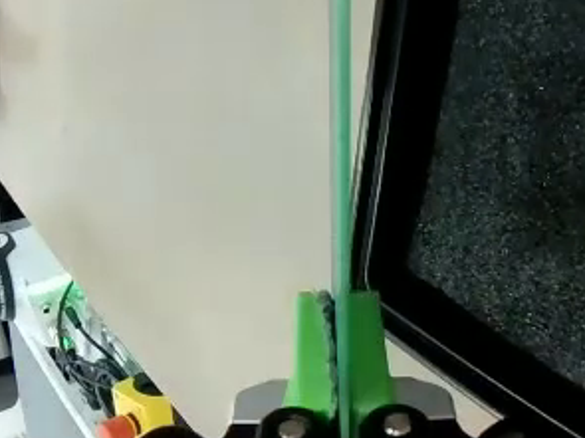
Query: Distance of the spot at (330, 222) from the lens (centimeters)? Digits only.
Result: 30.1
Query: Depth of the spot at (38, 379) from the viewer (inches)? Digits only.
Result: 47.1
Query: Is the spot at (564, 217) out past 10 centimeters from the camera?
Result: Yes
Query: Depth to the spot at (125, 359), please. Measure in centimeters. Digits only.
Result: 97.0
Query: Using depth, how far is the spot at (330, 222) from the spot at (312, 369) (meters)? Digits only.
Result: 0.174
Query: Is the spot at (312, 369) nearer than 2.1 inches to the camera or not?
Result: No
